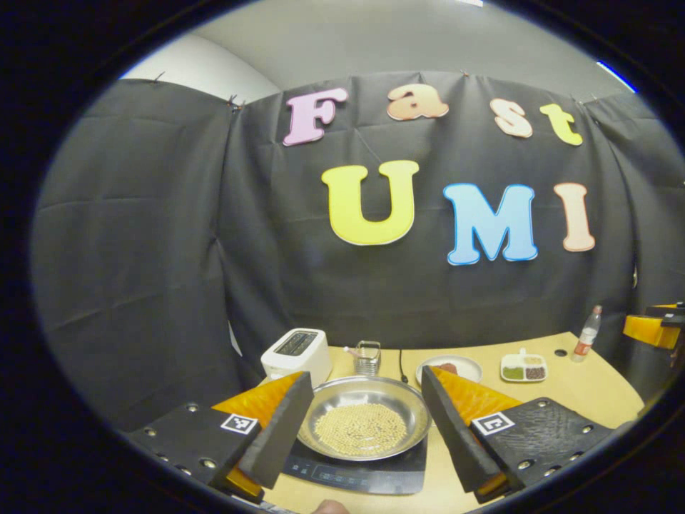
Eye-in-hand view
(1) i need the depth for the spot at pixel (x=506, y=168)
Give it in centimeters. No need to be exact. Say it as you would aloud.
Solution: sixty-four centimetres
(2) From where the camera stands, is the spot at pixel (x=250, y=262) or the spot at pixel (x=516, y=380) closer?
Solution: the spot at pixel (x=516, y=380)
(3) Can you tell how far the spot at pixel (x=354, y=406) is from the camera (centimeters)? No need to be exact. Say it as you would aloud.
Solution: forty-five centimetres
(4) the spot at pixel (x=233, y=145) further than 60 centimetres from cam
Solution: yes
(5) The spot at pixel (x=539, y=338): less than 32 centimetres from camera?
Solution: no
(6) I want to know how far the spot at pixel (x=205, y=216) is from the camera. Give it in centimeters. No need to be exact. Say it as you would aloud.
Solution: eighty-two centimetres
(7) What is the Euclidean distance between the spot at pixel (x=250, y=262) and the spot at pixel (x=539, y=338) (centimeters)? No need to be exact. Say it as you would aloud.
Solution: one hundred twenty-nine centimetres
